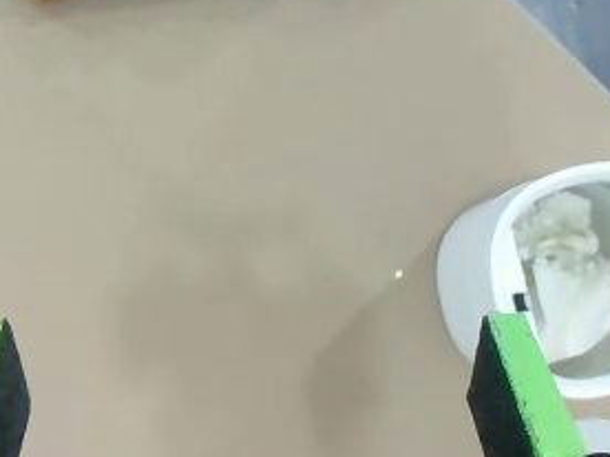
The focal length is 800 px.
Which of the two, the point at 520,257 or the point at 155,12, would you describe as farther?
the point at 155,12

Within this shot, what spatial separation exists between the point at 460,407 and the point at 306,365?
0.12m

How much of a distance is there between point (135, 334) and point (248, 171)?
140 millimetres

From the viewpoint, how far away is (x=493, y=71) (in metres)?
0.59

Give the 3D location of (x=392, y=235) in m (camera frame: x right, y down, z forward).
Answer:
(0.062, 0.005, 0.571)

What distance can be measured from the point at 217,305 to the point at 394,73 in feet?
0.69

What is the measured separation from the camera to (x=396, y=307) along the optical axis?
0.57m

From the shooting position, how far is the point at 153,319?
553 mm

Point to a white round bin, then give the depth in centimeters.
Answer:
(496, 261), 43.8 centimeters

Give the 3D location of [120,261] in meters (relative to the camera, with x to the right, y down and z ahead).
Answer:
(-0.129, 0.024, 0.555)

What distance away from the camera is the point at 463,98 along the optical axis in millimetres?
584

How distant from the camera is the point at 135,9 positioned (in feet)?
1.87

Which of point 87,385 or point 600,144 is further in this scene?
point 600,144

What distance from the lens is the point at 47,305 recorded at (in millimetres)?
548

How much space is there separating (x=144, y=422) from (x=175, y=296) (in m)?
0.09

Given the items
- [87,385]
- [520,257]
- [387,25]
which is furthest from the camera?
[387,25]

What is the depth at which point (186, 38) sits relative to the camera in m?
0.57

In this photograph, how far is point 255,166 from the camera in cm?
56.8
